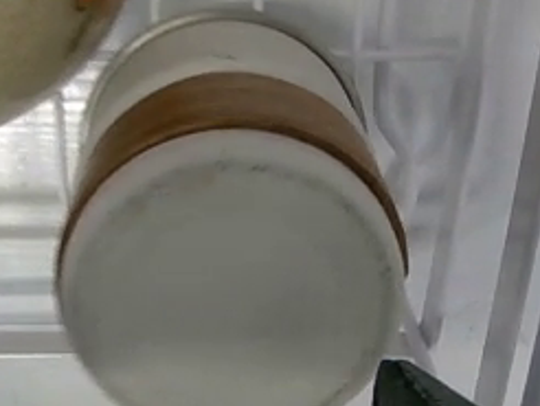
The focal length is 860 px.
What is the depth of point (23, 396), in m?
0.330
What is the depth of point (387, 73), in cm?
27.0
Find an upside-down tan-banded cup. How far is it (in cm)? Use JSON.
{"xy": [231, 255], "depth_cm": 15.4}
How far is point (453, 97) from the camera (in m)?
0.273
